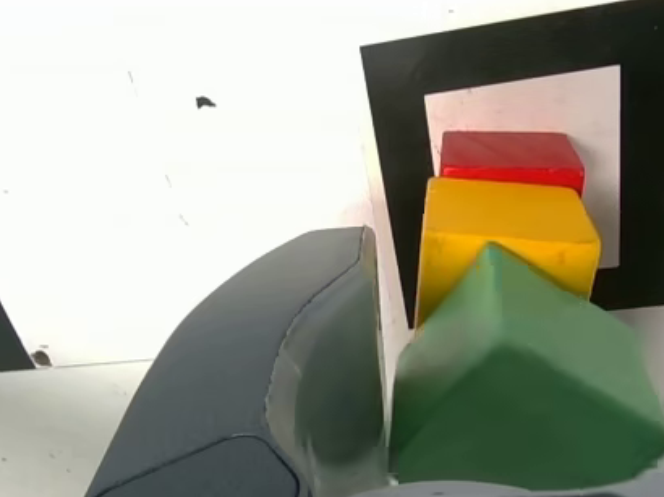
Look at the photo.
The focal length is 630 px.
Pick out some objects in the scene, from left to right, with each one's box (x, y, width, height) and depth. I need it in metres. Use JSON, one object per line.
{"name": "yellow block", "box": [416, 178, 185, 147], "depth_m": 0.150}
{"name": "red block", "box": [441, 131, 144, 65], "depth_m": 0.181}

